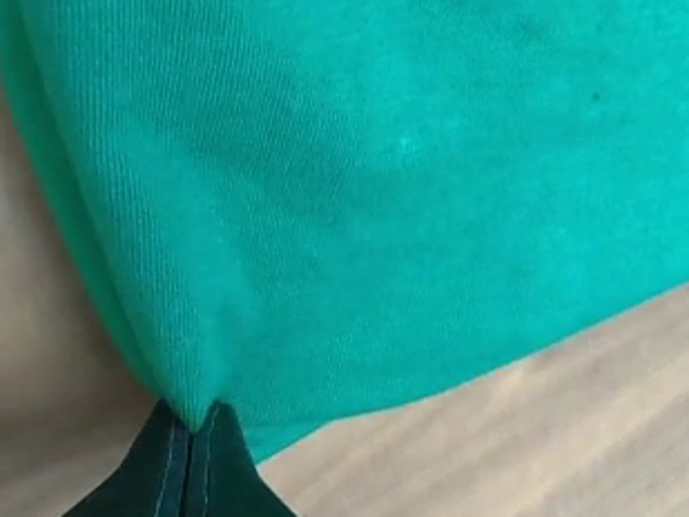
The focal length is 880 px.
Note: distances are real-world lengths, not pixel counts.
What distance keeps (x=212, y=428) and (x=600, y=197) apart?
0.294 feet

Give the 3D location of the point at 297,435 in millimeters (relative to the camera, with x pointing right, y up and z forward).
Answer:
(-9, -33, 163)

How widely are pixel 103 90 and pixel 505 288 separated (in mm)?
87

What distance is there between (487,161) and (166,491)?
8.3 centimetres

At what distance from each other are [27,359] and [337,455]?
0.07 m

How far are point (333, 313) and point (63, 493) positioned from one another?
57 millimetres

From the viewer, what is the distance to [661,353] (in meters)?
0.22

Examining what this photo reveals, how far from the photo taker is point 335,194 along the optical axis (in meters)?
0.14

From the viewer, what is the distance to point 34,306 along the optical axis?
0.422 ft

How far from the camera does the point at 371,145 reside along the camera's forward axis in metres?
0.14

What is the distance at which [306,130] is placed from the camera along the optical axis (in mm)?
132

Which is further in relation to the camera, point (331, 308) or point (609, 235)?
point (609, 235)

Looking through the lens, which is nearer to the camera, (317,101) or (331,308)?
(317,101)

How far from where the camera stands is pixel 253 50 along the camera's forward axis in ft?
0.40

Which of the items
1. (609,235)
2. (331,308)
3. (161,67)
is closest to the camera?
(161,67)

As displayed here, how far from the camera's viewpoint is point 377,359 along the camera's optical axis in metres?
0.16

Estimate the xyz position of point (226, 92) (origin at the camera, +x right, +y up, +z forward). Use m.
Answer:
(-0.017, 0.023, 0.124)

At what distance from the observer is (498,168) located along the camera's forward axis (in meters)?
0.16

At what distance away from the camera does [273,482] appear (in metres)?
0.17

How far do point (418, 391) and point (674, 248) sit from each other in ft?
0.21

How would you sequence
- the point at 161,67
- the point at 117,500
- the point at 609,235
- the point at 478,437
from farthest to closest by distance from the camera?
the point at 478,437 → the point at 609,235 → the point at 161,67 → the point at 117,500

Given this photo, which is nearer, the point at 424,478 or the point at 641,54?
the point at 641,54

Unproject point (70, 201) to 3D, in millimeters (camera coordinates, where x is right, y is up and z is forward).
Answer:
(-39, 8, 122)
